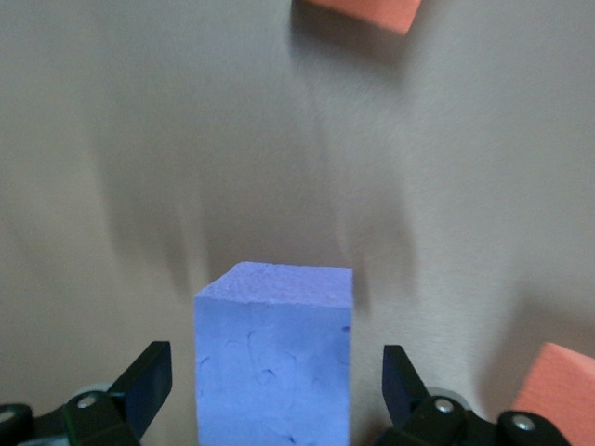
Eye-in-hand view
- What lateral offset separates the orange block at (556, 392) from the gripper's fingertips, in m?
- 0.128 metres to the right
